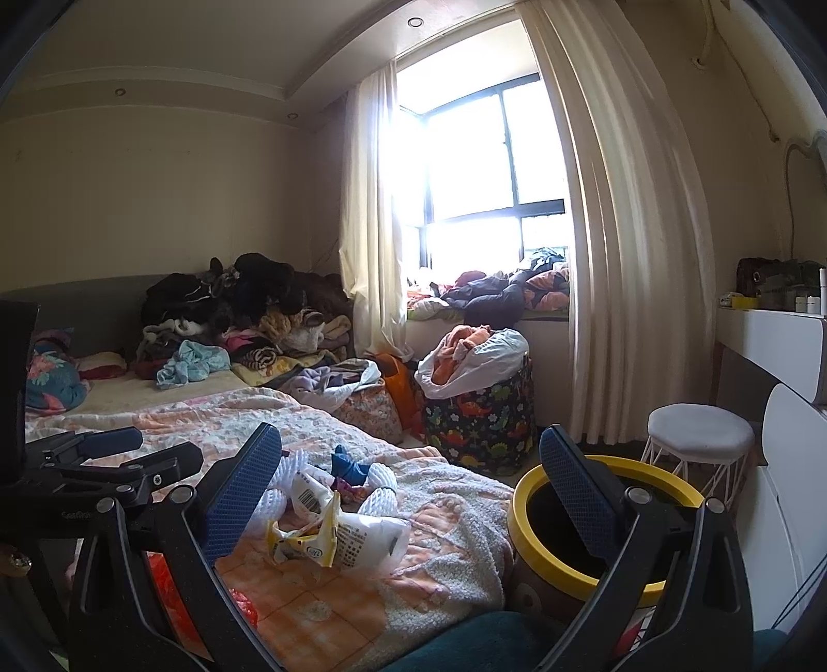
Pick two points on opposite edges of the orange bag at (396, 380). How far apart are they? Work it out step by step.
Physical span: about 43.1 cm
Edges: (386, 353), (413, 421)
Span in pixels = sqrt((413 - 386)^2 + (421 - 353)^2) = 73 px
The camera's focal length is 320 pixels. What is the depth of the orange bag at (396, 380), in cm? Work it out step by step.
Depth = focal length * physical span / span in pixels = 320 * 43.1 / 73 = 188.9 cm
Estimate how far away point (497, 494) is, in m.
0.397
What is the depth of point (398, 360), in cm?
192.2
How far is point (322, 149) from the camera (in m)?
2.557
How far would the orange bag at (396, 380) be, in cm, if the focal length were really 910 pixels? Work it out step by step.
Depth = focal length * physical span / span in pixels = 910 * 43.1 / 73 = 537.3 cm
